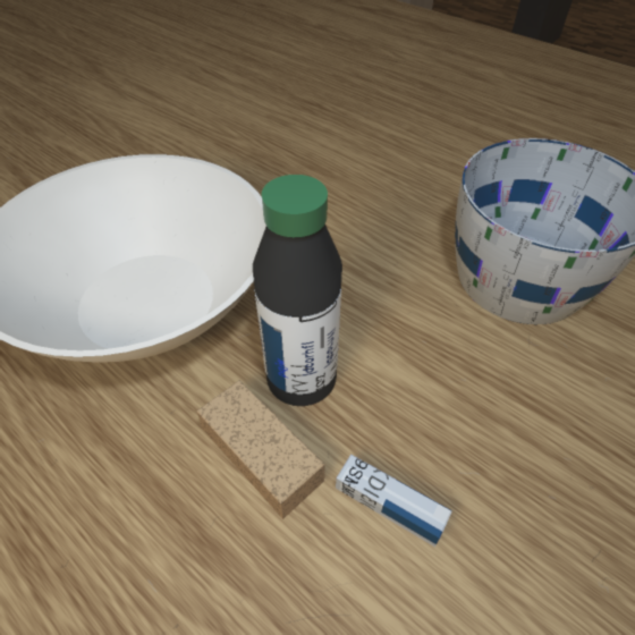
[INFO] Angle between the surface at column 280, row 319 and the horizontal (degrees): 90
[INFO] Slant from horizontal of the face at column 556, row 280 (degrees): 84
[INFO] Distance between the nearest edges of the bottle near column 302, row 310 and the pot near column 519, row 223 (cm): 10.8
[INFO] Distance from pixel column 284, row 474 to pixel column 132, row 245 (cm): 23.8
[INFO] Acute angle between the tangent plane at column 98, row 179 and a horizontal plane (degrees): 61
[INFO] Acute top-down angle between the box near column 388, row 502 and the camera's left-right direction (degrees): 32
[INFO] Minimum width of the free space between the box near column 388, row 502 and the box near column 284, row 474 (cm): 0.8
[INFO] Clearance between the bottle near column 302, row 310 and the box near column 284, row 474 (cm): 1.6
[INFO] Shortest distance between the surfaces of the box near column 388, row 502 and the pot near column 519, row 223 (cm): 15.0
